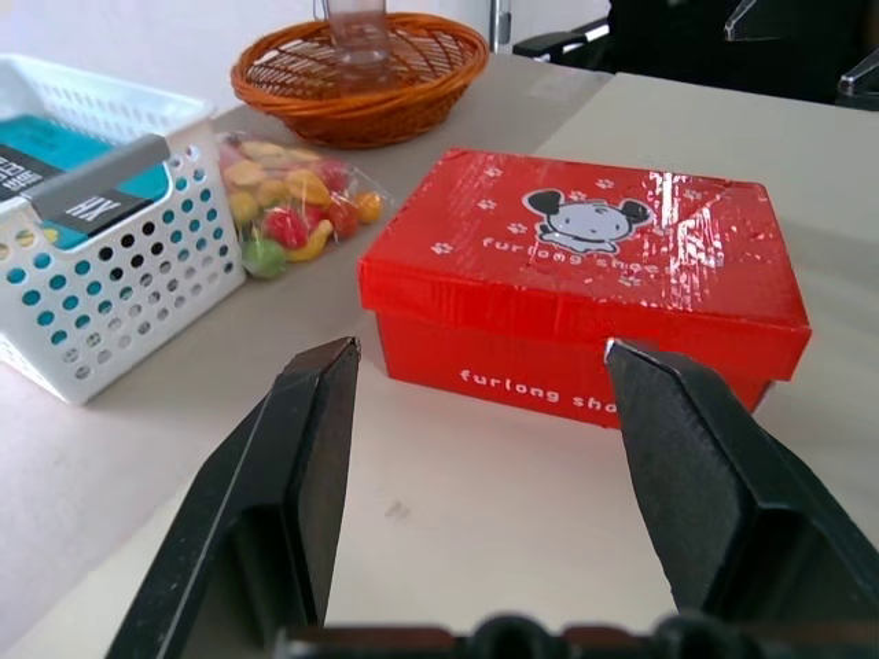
The width across the shoebox works out to 20 cm.
In camera coordinates, the shoebox has a depth of 26 cm.
